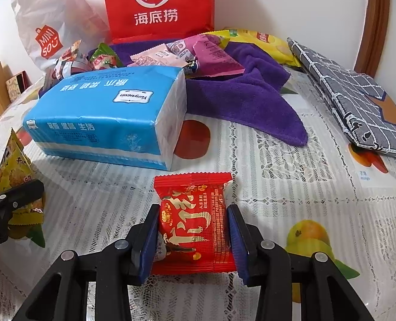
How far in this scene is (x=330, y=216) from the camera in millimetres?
118

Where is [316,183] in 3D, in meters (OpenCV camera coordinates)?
(0.105, 0.020, 0.139)

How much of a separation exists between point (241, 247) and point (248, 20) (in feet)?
1.62

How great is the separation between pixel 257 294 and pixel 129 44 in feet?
1.46

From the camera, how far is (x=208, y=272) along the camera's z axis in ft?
0.30

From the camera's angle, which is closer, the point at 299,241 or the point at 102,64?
the point at 299,241

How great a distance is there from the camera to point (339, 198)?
12.7 cm

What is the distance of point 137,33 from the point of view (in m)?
0.31

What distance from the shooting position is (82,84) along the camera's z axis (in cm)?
13.6

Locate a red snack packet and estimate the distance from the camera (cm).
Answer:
[195, 225], 9.9 cm

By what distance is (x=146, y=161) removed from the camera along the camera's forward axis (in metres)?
0.14

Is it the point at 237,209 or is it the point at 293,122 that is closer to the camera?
the point at 237,209

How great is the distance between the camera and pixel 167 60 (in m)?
0.20

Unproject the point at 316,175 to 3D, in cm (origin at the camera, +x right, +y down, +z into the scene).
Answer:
(10.9, 1.3, 14.4)

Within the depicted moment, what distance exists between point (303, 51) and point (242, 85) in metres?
0.22

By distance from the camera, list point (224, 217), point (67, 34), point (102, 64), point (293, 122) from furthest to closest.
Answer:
1. point (67, 34)
2. point (102, 64)
3. point (293, 122)
4. point (224, 217)

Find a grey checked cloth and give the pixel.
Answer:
[362,100]

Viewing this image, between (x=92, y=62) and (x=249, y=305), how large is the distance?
34.4 centimetres

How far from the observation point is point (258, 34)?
1.086ft
